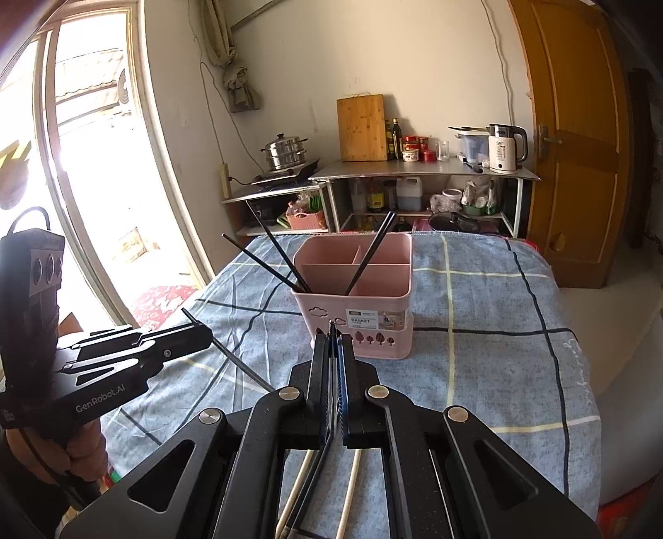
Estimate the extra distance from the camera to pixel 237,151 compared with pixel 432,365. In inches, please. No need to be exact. ~49 inches
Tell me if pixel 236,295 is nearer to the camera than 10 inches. No
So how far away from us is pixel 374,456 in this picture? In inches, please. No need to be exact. ~9 inches
